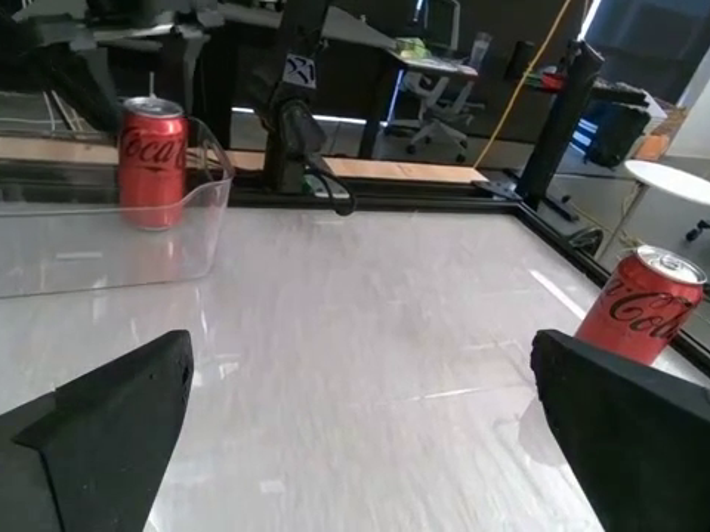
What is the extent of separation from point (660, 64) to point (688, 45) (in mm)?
239

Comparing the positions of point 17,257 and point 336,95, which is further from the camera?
point 336,95

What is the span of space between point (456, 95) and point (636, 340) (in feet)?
11.485

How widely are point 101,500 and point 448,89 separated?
3868mm

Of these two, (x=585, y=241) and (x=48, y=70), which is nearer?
(x=48, y=70)

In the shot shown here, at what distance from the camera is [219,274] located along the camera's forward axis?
0.474 metres

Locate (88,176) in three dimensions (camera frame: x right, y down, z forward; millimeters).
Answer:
(-301, -101, 522)

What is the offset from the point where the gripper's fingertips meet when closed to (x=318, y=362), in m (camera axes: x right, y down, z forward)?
(-0.033, 0.062, 0.296)

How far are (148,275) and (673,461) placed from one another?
0.428 m

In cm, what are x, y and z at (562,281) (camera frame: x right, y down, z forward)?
(25.9, 2.0, 62.5)

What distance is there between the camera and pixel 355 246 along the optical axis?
58.0 cm

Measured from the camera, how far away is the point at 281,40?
20.55 inches

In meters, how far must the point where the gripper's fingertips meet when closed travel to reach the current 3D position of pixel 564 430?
0.042

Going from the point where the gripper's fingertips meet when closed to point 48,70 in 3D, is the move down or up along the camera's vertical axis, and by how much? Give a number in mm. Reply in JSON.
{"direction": "up", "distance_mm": 180}

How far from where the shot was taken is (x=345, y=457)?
33.5cm

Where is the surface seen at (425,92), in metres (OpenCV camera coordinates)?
(0.508, -1.274, 3.595)

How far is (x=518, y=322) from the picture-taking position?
1.721ft

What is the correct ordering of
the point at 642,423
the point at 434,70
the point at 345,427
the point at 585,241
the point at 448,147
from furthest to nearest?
the point at 448,147 → the point at 434,70 → the point at 585,241 → the point at 345,427 → the point at 642,423

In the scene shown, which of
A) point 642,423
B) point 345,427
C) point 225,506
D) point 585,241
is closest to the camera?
point 642,423

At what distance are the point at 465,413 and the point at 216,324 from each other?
0.221 metres

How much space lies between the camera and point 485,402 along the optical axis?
41.3cm

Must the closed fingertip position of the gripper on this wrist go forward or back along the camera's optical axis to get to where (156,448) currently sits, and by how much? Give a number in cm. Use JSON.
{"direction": "back", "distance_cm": 2.3}

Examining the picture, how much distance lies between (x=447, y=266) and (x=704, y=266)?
3192 millimetres

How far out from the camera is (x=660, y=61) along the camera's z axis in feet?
14.437

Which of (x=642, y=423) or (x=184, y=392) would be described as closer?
(x=642, y=423)

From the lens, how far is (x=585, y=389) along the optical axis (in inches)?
3.56

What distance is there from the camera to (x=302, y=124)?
0.564 m
